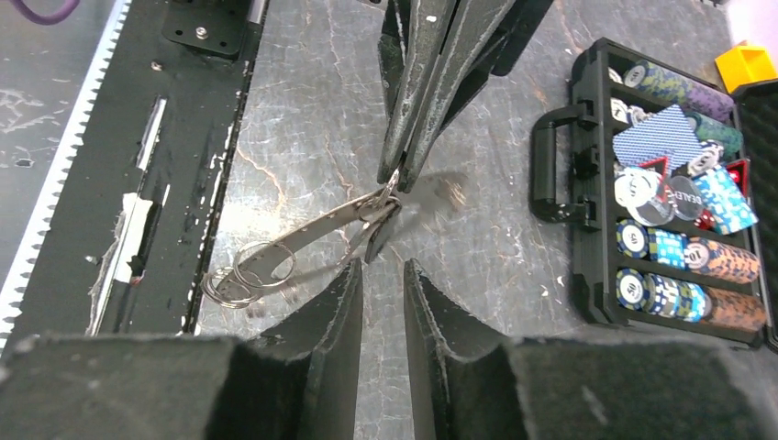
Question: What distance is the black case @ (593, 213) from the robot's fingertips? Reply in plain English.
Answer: The black case @ (593, 213) is 32.2 centimeters away.

